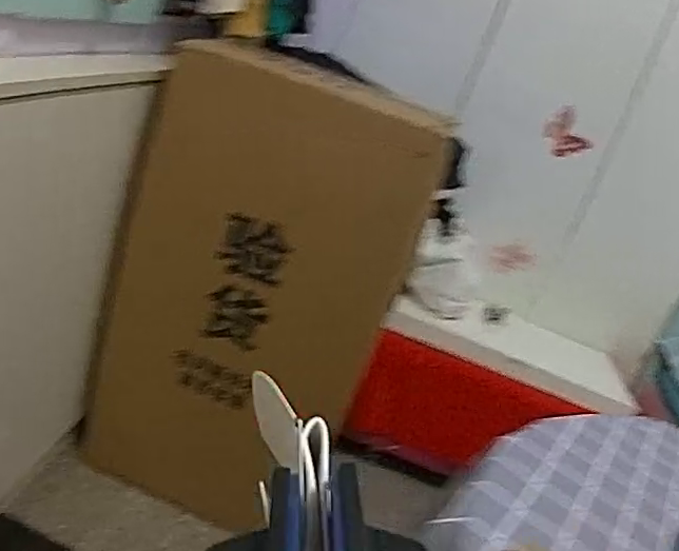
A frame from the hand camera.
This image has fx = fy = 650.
[INFO] nearest to cam (the surface at (548, 179)|the surface at (402, 109)): surface at (402, 109)
[INFO] the surface at (112, 345) depth from viewpoint (mm): 1090
[INFO] straight-line distance the surface at (282, 354) to the surface at (259, 220) (mm): 225
[INFO] the surface at (259, 220) distance from viewpoint (mm): 977
